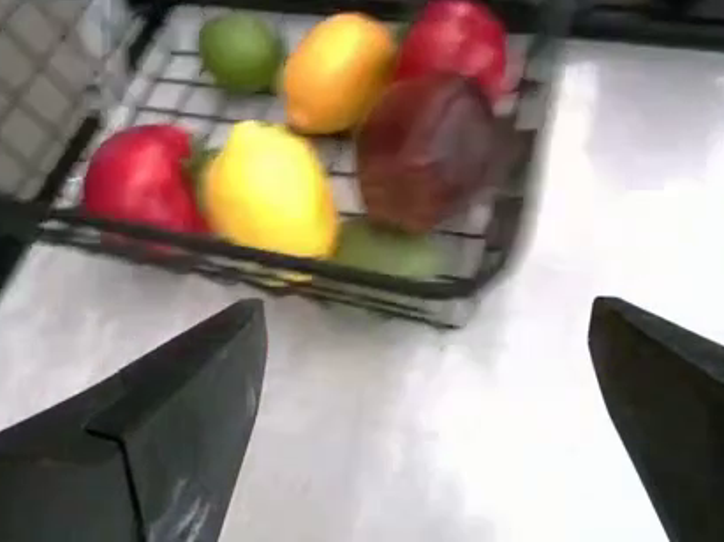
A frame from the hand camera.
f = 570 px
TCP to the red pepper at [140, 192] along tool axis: 13.6 cm
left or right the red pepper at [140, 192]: Left
